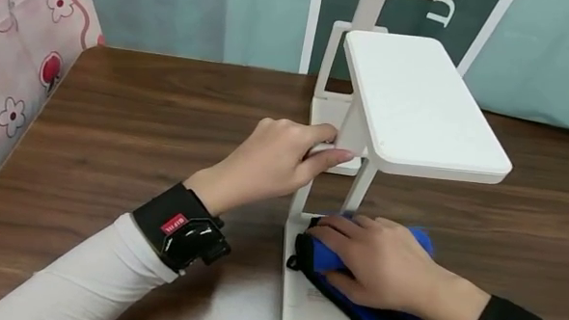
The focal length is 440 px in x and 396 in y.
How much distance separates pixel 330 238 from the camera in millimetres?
467

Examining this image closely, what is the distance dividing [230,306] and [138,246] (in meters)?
0.17

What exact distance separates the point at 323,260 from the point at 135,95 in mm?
403

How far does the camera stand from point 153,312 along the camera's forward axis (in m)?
0.47

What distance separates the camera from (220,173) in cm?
40.1

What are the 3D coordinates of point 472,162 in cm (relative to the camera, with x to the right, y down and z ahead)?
(9.6, 0.1, 23.6)

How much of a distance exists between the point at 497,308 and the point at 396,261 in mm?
87

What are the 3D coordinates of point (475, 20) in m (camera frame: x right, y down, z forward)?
(0.275, -0.223, 0.648)

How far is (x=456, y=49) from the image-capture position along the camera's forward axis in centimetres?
68.8

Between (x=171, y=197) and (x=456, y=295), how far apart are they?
263 mm

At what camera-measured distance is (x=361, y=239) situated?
1.490 feet

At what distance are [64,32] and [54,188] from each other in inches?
12.30

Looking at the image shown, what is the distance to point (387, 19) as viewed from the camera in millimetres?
579

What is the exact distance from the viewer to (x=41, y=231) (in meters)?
0.51

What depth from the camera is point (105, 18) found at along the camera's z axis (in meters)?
0.68

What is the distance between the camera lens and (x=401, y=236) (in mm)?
462

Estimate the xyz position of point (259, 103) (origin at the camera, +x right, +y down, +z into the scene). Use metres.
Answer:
(-0.041, -0.100, 0.704)
